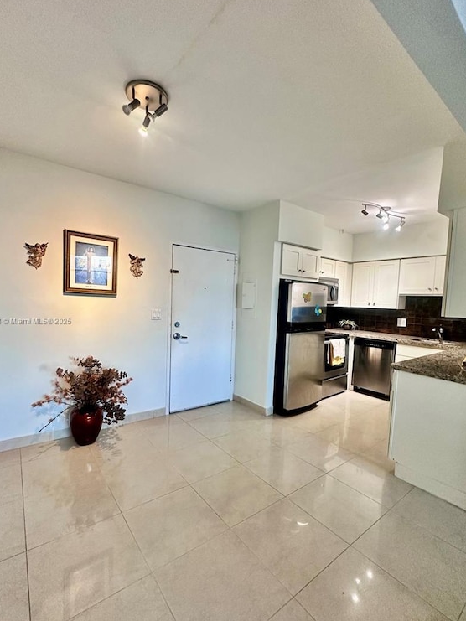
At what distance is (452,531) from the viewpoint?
5.63 ft

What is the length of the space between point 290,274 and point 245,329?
2.98ft

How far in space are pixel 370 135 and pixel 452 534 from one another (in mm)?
2576

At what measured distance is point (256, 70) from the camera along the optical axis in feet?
4.85

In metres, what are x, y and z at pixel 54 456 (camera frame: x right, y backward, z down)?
(-1.53, -2.38, 1.25)

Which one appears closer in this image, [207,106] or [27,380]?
[207,106]

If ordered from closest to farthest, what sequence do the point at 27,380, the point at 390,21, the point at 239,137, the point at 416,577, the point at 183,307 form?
the point at 390,21
the point at 416,577
the point at 239,137
the point at 27,380
the point at 183,307

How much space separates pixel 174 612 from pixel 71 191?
3098 mm

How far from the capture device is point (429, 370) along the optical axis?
216 cm

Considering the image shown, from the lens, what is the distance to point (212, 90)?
1.63 meters

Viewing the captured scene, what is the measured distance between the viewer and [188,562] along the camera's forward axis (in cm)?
143

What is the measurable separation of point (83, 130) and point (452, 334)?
194 inches

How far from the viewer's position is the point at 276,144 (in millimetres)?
2155

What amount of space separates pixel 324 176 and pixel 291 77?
127 cm

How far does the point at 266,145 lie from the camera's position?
2.17 m

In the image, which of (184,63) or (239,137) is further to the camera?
(239,137)

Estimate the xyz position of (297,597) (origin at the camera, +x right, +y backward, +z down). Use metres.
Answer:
(0.30, -1.28, 1.34)

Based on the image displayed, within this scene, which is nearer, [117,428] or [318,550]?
[318,550]

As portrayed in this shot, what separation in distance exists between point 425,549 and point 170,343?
272 cm

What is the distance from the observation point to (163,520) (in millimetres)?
1706

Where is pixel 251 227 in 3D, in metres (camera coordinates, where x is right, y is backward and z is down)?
(0.24, -3.68, -1.04)

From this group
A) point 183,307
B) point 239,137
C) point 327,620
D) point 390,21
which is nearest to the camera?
point 390,21

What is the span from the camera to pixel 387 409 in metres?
3.74
